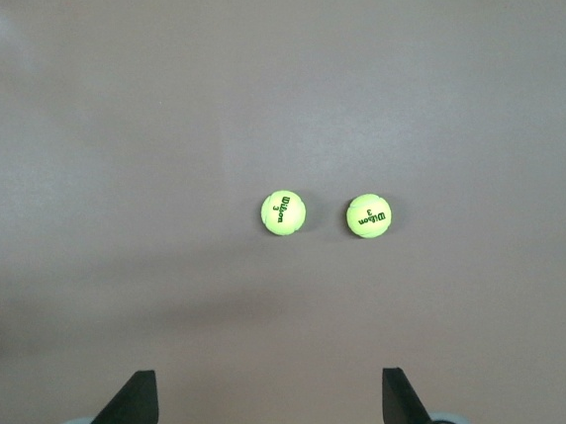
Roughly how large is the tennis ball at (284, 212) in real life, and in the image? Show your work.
True size: about 6.6 cm
Edge pixels: (261, 212), (305, 212)
Apparent size = 305 - 261 = 44 px
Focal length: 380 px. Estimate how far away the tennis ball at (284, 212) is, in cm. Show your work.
Distance from the camera = focal length * true size / apparent size = 380 * 6.6 / 44 = 57.0 cm
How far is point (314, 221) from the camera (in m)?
0.632
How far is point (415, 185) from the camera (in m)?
0.627
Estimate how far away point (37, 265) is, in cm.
63.1
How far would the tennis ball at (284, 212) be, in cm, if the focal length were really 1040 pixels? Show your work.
Distance from the camera = focal length * true size / apparent size = 1040 * 6.6 / 44 = 156.0 cm
